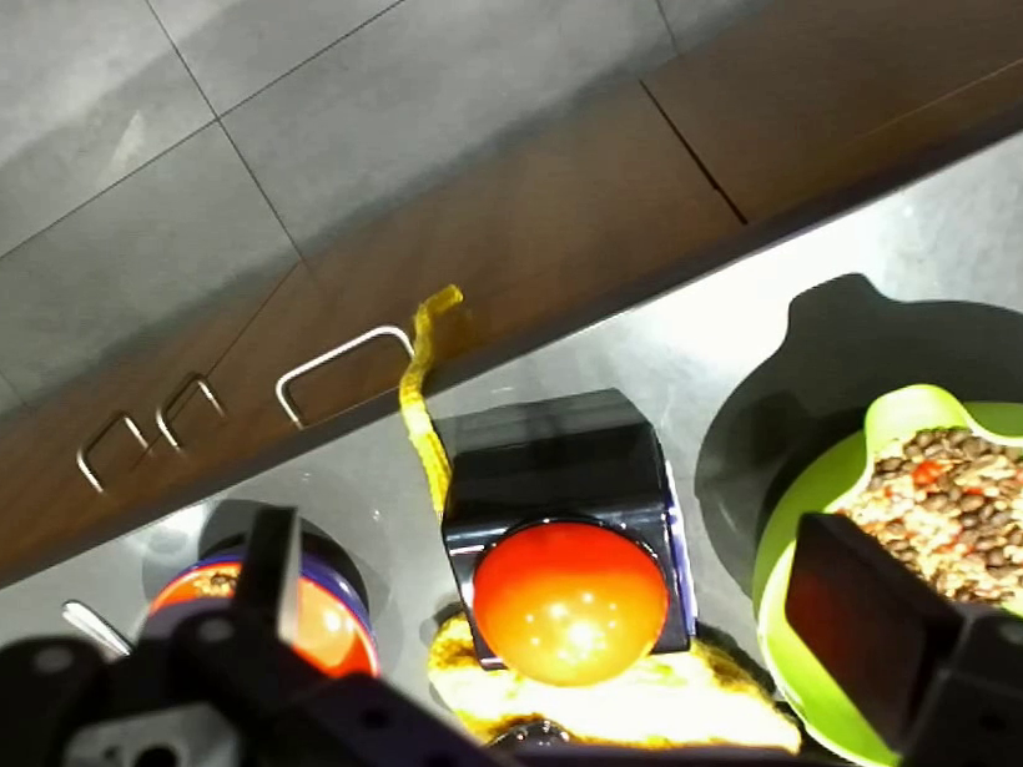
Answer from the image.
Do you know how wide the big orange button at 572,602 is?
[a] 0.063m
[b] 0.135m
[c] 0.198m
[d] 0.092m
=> d
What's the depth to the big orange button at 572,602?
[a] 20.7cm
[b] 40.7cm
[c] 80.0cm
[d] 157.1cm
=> b
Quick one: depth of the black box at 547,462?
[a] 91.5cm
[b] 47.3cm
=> b
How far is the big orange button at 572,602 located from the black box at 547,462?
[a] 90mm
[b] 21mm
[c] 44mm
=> a
